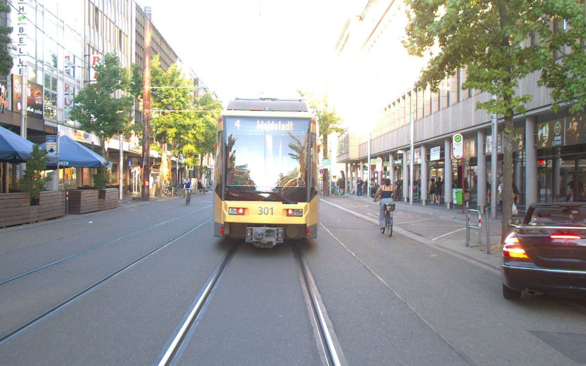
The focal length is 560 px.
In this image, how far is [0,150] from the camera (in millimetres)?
17795

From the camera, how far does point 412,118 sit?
38.3 metres

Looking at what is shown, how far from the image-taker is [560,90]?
49.7ft

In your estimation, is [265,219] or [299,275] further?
[265,219]

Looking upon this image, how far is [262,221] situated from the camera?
36.8ft

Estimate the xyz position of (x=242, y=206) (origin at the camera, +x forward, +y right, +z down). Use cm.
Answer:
(1131, -102, 45)

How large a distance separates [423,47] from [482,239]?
18.3ft

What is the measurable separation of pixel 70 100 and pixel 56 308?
3270cm

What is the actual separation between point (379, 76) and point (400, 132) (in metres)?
10.0

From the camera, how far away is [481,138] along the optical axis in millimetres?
26246

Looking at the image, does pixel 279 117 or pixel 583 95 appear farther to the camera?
pixel 583 95

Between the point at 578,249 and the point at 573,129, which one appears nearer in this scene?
the point at 578,249

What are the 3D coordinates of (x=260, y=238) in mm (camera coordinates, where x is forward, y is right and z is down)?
(10932, -639, 1044)

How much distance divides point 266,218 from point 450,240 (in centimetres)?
684

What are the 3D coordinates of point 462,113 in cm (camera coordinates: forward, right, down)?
(2807, 849, -331)

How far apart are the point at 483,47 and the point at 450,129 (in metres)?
14.7

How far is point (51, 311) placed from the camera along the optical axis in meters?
6.53

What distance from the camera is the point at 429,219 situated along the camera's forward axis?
77.8ft

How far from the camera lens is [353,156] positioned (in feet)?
205

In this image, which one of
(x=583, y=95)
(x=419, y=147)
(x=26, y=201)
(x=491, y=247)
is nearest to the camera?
(x=583, y=95)

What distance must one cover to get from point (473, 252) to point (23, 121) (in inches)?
715

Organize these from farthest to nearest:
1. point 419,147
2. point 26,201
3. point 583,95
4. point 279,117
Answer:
point 419,147, point 26,201, point 583,95, point 279,117

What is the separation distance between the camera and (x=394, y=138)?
4406 centimetres
